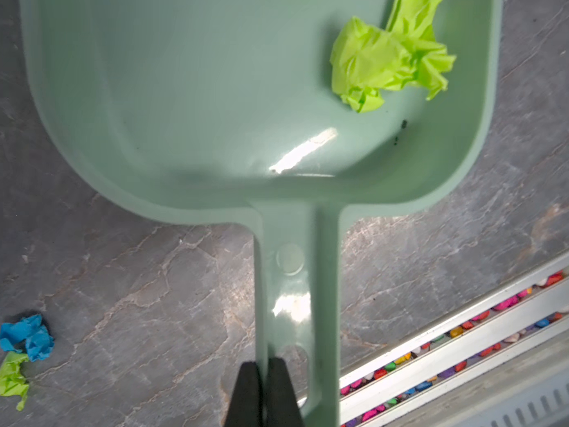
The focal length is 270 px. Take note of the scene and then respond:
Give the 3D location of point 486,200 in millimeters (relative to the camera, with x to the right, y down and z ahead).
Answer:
(141, -8, 211)

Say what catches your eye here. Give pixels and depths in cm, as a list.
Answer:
- pale green dustpan (199, 106): 11.7 cm

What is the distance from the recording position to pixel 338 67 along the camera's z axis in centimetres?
12.4

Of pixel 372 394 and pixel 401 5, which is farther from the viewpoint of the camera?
pixel 372 394

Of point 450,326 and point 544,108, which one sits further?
point 450,326

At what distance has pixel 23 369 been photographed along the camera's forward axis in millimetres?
193

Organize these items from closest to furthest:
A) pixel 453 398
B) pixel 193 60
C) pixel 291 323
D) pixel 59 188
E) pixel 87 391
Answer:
1. pixel 291 323
2. pixel 193 60
3. pixel 59 188
4. pixel 87 391
5. pixel 453 398

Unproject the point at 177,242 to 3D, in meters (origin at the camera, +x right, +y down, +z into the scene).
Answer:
(-0.077, 0.019, 0.190)

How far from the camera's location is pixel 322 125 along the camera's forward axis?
0.13m

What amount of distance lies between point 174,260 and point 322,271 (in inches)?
5.33

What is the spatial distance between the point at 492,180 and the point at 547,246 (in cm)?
6.8

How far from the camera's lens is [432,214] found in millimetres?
208

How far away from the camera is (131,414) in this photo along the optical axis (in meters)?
0.21

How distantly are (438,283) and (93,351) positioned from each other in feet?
0.88

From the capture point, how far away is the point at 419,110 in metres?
0.13

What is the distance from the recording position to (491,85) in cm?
10.6

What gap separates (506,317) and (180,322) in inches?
10.09

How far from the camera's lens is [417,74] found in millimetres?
120
